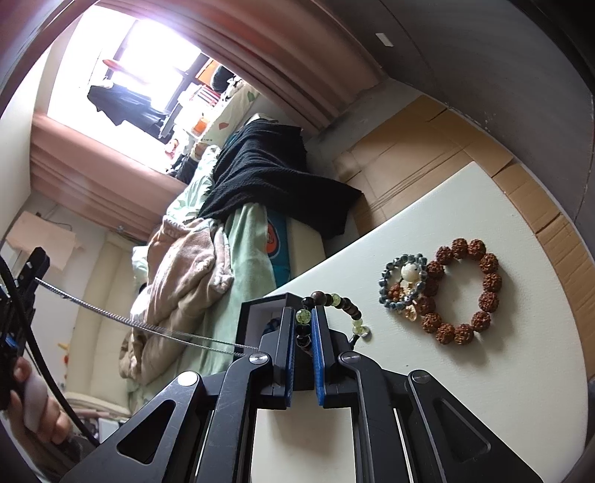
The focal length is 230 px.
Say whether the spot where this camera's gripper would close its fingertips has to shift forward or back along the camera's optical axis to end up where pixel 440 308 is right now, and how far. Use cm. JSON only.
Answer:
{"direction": "forward", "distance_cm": 5.1}

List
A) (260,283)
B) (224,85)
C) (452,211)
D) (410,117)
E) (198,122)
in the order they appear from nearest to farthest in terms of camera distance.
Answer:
(452,211), (260,283), (410,117), (224,85), (198,122)

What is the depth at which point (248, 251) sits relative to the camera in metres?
0.548

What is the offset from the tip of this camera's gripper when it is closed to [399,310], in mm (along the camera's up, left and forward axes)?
(-15, -92, 71)

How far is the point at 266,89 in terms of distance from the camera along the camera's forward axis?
1086mm

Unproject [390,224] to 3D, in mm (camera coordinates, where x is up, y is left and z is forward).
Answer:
(37, -107, 258)

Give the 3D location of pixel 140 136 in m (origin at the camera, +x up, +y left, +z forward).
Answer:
(1.152, 1.563, 1.590)

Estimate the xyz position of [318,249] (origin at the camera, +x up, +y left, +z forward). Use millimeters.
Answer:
(23, -59, 798)

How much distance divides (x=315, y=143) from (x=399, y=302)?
1.458 metres

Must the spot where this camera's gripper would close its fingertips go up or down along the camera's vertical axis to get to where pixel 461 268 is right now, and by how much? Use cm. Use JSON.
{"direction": "up", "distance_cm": 2.5}

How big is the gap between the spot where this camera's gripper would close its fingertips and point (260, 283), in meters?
0.388

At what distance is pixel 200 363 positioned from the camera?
1.537 ft

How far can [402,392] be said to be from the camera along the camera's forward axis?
61 mm

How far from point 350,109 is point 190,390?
1638 millimetres

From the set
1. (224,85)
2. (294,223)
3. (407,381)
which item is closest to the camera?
(407,381)

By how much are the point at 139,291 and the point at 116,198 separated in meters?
1.070

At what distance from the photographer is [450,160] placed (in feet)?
2.162

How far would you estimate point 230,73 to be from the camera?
112.5cm

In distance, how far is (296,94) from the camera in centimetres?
112.7

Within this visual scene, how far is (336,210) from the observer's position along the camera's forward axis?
89.8 centimetres

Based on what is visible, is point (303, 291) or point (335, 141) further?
point (335, 141)

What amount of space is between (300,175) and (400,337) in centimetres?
68.7

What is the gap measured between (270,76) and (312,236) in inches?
39.78

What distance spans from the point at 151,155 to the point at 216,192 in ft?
5.466

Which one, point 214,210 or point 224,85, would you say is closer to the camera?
point 214,210

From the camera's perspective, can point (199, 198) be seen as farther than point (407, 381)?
Yes

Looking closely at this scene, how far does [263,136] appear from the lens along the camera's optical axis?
0.950 m
